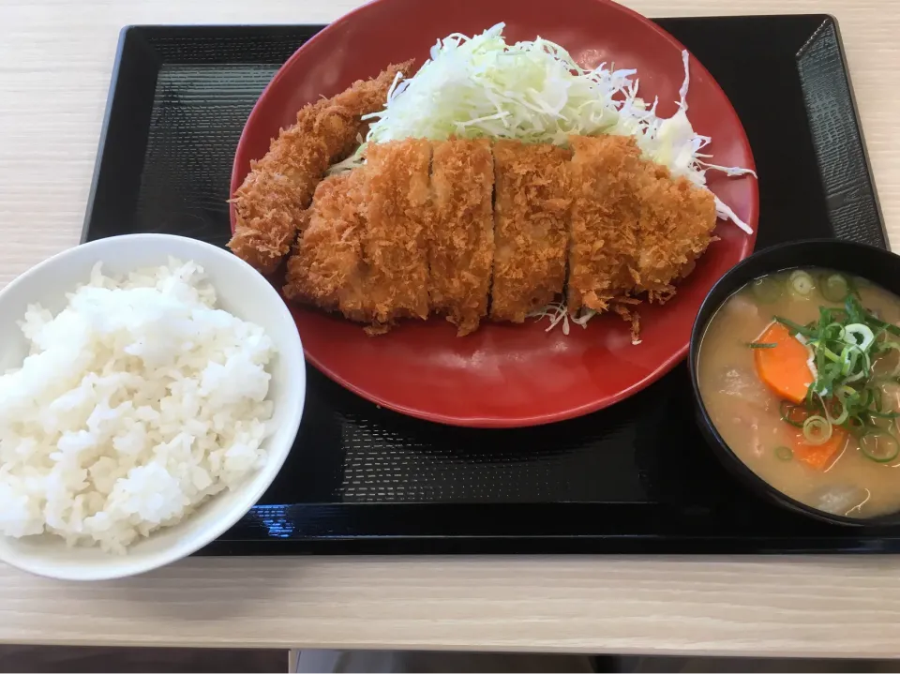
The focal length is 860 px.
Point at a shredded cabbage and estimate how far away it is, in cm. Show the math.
Location: (536, 106)
Edges: (394, 83), (754, 173)
Apparent size = √((754 − 394)² + (173 − 83)²) = 371 px
Physical size ≈ 19.3 cm
Distance = focal length × physical size / apparent size = 860 × 19.3 / 371 = 44.7 cm
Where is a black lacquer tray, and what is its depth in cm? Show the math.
Location: (528, 466)
Edges: (83, 235), (899, 533)
Apparent size = √((899 − 83)² + (533 − 235)²) = 869 px
Physical size ≈ 42.1 cm
Distance = focal length × physical size / apparent size = 860 × 42.1 / 869 = 41.7 cm
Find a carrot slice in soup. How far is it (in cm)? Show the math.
Location: (784, 364)
Edges: (769, 326), (799, 402)
Apparent size = √((799 − 769)² + (402 − 326)²) = 82 px
Physical size ≈ 3.6 cm
Distance = focal length × physical size / apparent size = 860 × 3.6 / 82 = 37.8 cm
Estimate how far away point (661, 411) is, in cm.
41.6
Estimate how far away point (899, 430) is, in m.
0.373
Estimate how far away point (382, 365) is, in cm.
42.5
